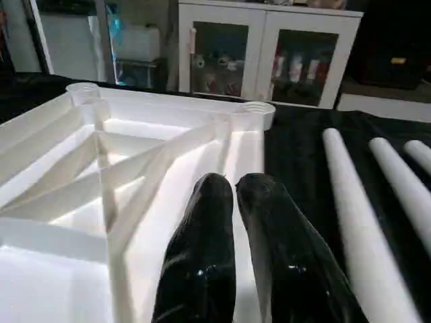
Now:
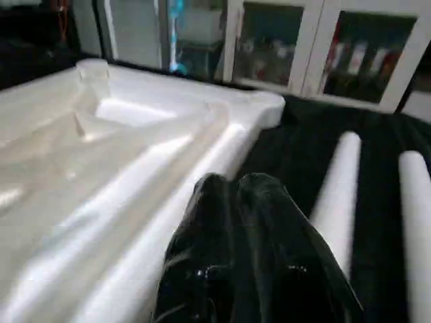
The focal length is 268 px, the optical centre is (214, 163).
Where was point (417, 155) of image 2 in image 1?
[384, 141]
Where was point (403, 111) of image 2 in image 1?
[337, 111]
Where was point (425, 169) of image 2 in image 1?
[396, 149]
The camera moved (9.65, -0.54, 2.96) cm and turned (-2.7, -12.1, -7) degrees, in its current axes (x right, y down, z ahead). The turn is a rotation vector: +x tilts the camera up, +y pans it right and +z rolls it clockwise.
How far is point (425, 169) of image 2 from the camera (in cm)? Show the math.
In image 1: (396, 149)
Lens distortion: small
Without the rotation = (396, 149) rotated by (2.7, 12.1, 7) degrees = (496, 163)
Parallax in x = 496 - 425 = 71 px
Pixels from centre = 496 - 214 = 282 px
Depth = (focal length * move right - pixels from centre * move ahead) / parallax = (268 * 9.65 - 282 * 2.96) / 71 = (2586.2 - 834.72) / 71 = 1751.48 / 71 = 24.7 cm
